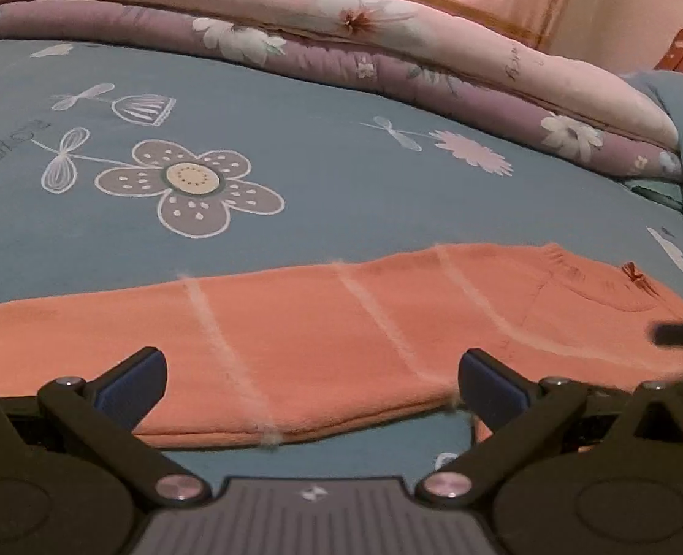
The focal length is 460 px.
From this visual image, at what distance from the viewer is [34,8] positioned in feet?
2.231

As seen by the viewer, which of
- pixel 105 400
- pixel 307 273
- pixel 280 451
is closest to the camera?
pixel 105 400

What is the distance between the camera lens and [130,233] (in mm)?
320

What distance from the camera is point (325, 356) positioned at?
266 mm

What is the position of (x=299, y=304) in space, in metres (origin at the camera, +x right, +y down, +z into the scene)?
(-0.027, 0.018, 0.299)

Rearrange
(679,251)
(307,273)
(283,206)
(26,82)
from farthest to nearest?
(679,251) > (26,82) > (283,206) > (307,273)

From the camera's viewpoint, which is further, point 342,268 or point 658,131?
point 658,131

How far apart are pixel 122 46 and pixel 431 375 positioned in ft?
2.808

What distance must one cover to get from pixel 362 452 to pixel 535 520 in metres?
0.189

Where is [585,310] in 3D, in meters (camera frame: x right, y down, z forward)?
(0.238, 0.036, 0.401)

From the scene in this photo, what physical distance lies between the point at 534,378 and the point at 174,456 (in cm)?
24.3

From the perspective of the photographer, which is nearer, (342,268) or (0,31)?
(342,268)

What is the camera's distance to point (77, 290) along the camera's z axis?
0.259 meters

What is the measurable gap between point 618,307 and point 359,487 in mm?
465

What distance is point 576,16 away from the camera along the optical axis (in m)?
1.963

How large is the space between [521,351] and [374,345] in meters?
0.124

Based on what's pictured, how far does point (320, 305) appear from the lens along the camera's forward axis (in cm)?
30.3

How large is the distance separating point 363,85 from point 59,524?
0.884 m

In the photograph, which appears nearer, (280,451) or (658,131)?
(280,451)

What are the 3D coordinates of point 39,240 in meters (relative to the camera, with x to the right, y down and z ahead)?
(-0.221, -0.024, 0.282)

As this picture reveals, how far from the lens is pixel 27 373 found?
0.642 feet

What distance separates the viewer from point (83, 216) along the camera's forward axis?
318mm

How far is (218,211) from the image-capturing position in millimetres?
379
